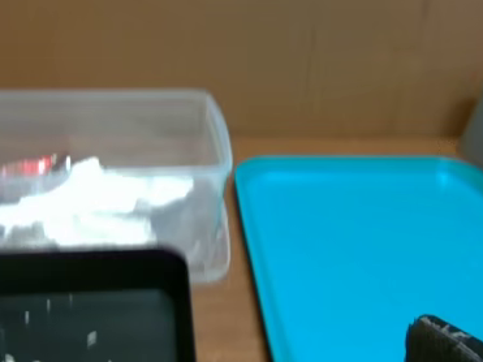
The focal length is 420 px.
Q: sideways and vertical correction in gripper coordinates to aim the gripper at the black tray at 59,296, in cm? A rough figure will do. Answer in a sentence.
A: To center the black tray at 59,296 on the tool axis, the gripper moves 12 centimeters to the left and 15 centimeters down.
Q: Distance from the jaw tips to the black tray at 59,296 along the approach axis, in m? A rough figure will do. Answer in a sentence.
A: The gripper's remaining advance to be level with the black tray at 59,296 is 0.19 meters.
